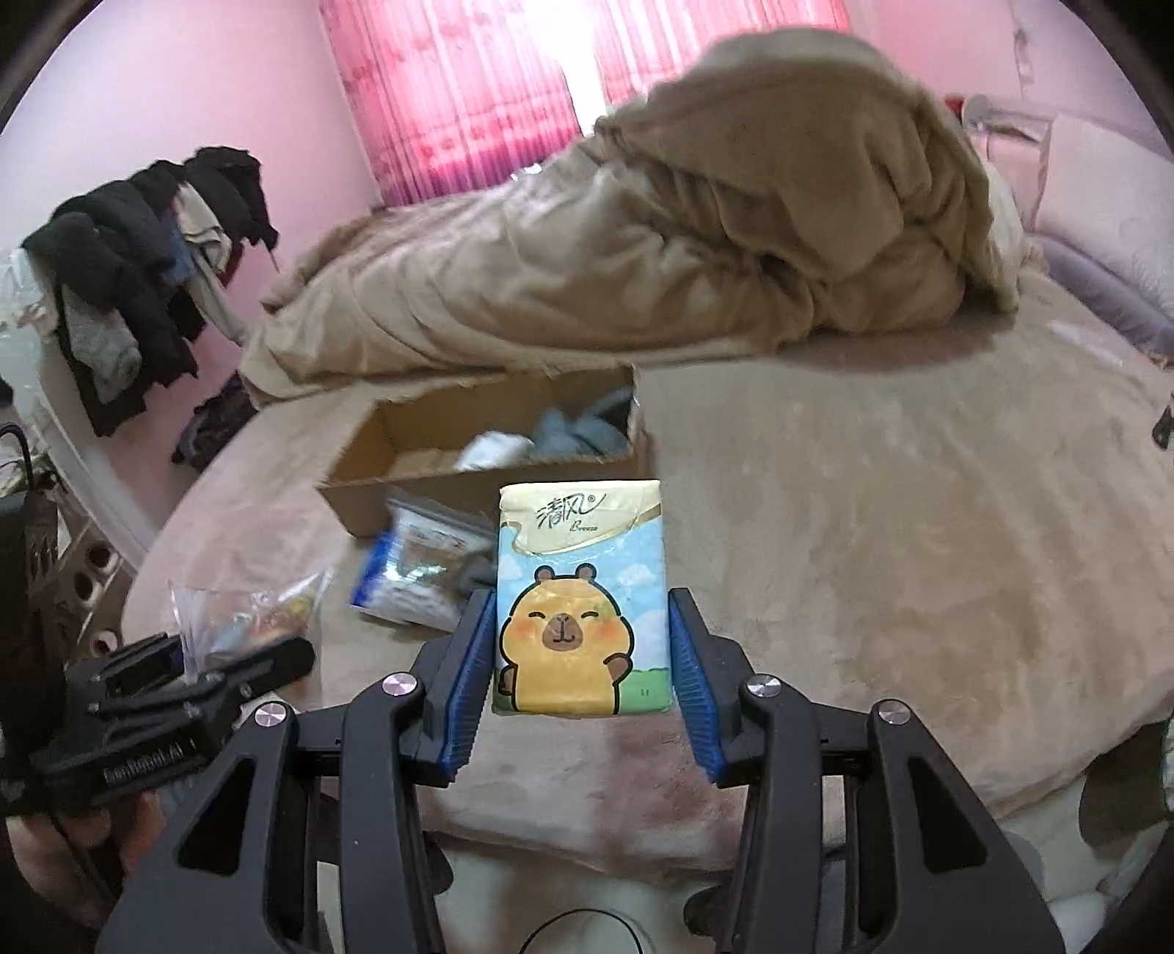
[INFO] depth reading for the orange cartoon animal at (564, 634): 4 inches
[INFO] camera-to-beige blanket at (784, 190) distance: 13 inches
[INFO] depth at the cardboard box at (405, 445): 17 inches
